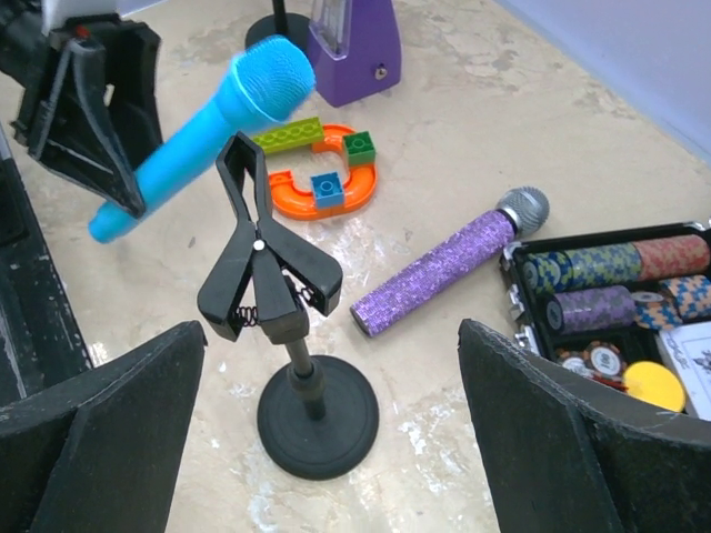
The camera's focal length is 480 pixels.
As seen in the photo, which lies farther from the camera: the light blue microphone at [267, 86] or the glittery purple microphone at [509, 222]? glittery purple microphone
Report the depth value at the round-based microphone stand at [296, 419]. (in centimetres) 42.7
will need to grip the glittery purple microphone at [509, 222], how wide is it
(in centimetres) 3.7
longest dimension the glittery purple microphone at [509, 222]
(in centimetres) 23.4
